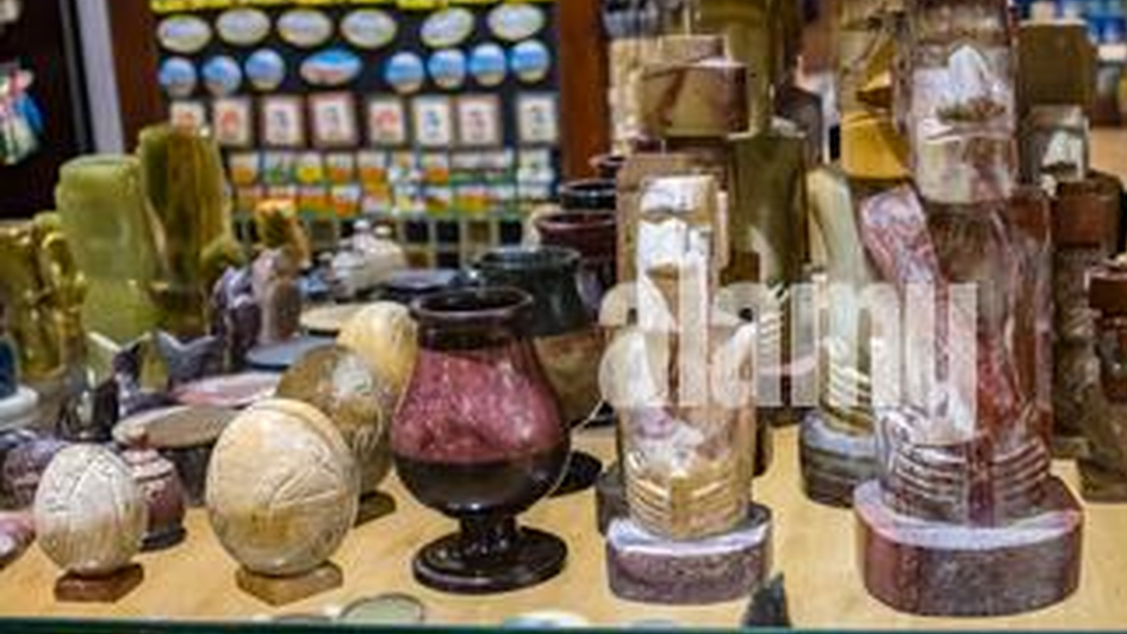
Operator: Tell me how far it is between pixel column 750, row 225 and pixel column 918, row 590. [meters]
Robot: 0.31 meters
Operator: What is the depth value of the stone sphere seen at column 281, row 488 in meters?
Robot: 1.37 meters
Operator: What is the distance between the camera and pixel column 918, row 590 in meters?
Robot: 1.31 meters
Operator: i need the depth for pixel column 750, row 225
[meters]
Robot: 1.54 meters
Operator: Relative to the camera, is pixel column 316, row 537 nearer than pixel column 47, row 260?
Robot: yep
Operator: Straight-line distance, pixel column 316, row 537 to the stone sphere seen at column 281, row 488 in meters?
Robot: 0.03 meters
